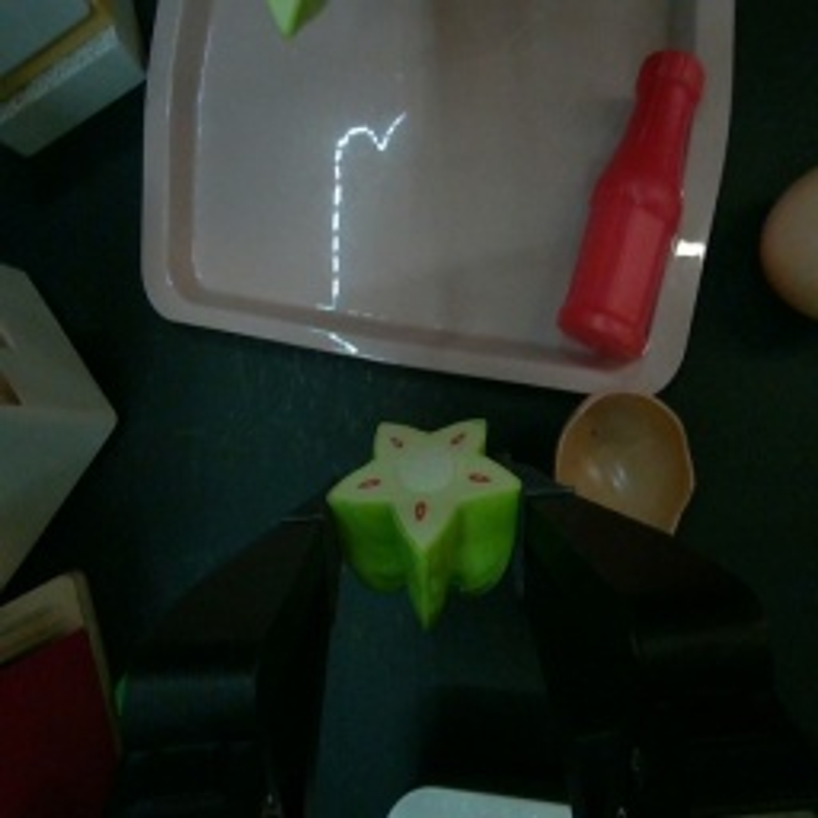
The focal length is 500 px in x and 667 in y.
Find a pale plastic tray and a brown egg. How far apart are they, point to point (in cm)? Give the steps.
Pale plastic tray: pixel (407, 183), depth ≈ 19.5 cm
Brown egg: pixel (790, 231), depth ≈ 16.3 cm
Difference in the image plane ≈ 12.8 cm
Depth difference = 19.5 − 16.3 = 3.2 cm
Total distance = √(difference in the image plane² + depth difference²) = √(12.8² + 3.2²) = 13.2 cm
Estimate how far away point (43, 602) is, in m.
0.21
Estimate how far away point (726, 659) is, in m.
0.07
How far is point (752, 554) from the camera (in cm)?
17.9
